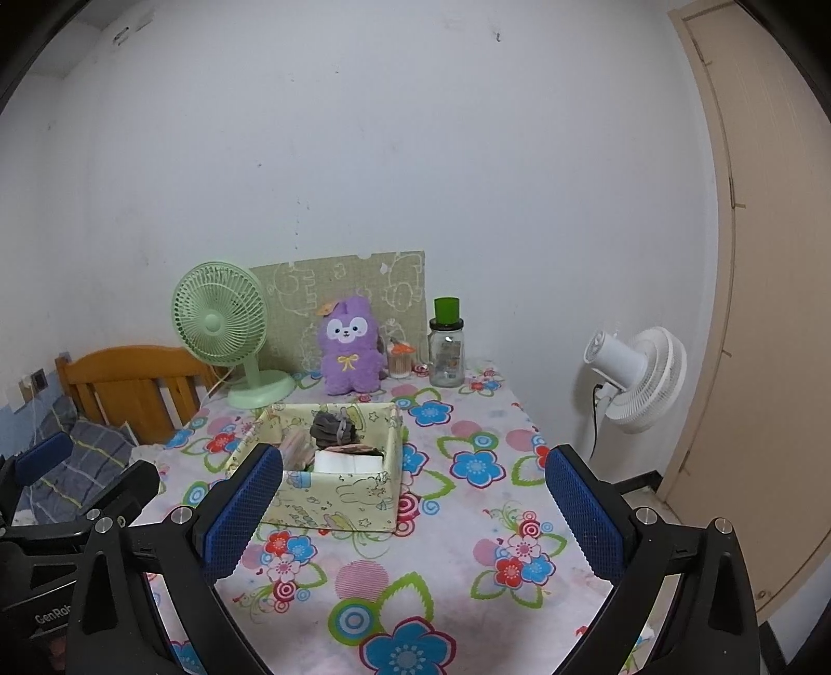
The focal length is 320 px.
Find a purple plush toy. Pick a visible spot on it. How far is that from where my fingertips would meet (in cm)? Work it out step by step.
Where the fingertips would meet: at (415, 444), depth ≈ 12.9 cm
Purple plush toy: at (347, 336), depth ≈ 67.7 cm
Ahead = object depth - fingertip depth = 67.7 - 12.9 = 54.8 cm
Right of the fingertips ≈ -14.1 cm
Down from the fingertips ≈ -7.9 cm
Distance = sqrt(ahead^2 + right^2 + down^2) = sqrt(54.8^2 + (-14.1)^2 + (-7.9)^2) = 57.1 cm
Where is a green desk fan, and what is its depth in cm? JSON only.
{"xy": [220, 312], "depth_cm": 51.1}
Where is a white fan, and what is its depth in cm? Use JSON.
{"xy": [644, 373], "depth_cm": 63.1}
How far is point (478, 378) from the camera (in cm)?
71.7
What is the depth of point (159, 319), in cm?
72.0
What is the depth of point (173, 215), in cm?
62.5
